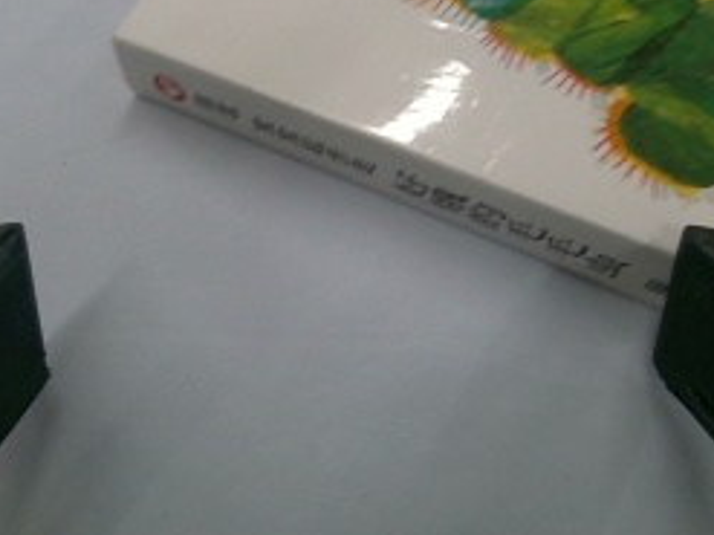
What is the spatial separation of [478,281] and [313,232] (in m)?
0.034

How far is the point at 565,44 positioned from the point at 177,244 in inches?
3.43

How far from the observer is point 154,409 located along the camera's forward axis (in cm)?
11.0

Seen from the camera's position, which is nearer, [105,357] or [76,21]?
[105,357]

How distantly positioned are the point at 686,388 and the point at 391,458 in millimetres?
47

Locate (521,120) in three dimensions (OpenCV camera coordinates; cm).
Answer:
(3.1, -2.8, 12.0)

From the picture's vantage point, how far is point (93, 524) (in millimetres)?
102

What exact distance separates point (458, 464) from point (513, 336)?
1.02 inches

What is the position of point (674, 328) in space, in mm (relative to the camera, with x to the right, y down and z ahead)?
(45, 9, 93)

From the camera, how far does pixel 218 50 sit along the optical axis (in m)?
0.121

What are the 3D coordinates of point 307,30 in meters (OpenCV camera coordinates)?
(-0.010, -0.048, 0.125)

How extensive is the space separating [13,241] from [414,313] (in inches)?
2.78

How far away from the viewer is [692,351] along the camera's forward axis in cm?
8.8

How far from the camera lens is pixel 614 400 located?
0.117 m

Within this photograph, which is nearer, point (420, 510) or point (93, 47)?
point (420, 510)

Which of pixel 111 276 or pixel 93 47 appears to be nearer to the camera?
pixel 111 276

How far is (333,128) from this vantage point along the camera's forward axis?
0.119 meters

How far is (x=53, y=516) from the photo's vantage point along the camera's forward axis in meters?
0.102

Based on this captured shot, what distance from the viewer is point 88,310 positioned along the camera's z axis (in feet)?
0.380

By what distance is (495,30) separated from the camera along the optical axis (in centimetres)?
12.8

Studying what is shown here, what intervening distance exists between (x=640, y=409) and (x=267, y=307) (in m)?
0.069
